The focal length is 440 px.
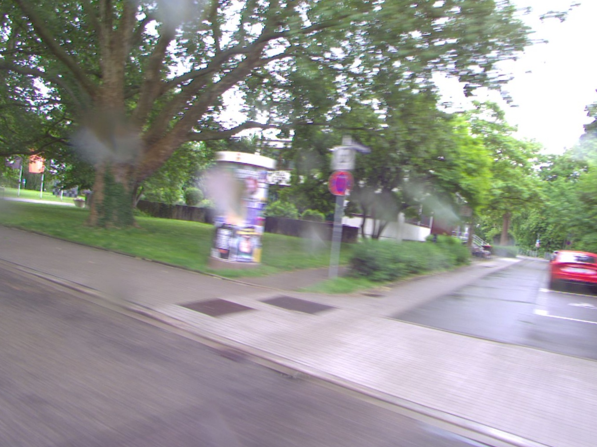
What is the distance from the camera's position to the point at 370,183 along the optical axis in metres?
30.2

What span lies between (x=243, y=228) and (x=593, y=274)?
11873 mm

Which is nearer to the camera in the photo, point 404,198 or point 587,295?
point 587,295

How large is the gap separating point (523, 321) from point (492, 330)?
1.39m

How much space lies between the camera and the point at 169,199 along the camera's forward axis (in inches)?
1592

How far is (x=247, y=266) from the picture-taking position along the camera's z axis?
35.9ft

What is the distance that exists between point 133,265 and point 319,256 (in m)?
8.19

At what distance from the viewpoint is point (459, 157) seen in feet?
71.2

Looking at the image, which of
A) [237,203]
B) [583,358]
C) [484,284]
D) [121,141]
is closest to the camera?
[583,358]

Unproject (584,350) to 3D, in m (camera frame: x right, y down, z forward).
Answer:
(4.39, 1.89, 6.35)

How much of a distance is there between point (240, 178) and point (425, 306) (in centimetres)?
526

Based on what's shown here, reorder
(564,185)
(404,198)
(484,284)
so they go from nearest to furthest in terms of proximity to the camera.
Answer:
(484,284) → (404,198) → (564,185)

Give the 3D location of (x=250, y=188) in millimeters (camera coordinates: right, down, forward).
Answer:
(-1156, -835, 10961)

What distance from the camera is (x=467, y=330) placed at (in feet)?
23.6

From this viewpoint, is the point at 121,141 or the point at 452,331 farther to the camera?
the point at 121,141

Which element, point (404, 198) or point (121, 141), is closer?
point (121, 141)

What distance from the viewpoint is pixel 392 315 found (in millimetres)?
8011

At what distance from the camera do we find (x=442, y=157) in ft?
69.5

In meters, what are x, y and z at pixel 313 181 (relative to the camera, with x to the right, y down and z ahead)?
(1.04, -2.67, 28.76)

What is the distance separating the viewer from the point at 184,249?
13.7 meters

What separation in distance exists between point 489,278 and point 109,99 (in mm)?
15811

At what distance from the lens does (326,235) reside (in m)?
32.2

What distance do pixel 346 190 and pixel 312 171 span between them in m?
19.7
